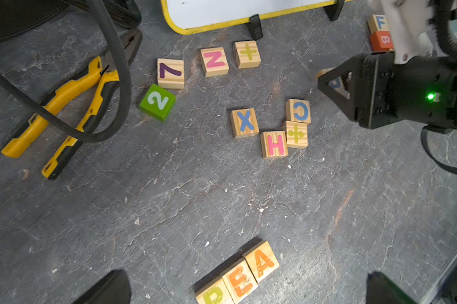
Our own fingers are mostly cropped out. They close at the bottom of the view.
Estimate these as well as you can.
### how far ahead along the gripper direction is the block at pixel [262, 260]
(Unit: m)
0.120 m.

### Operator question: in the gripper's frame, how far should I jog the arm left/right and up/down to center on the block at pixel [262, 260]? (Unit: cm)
Right 1.8 cm and down 13.1 cm.

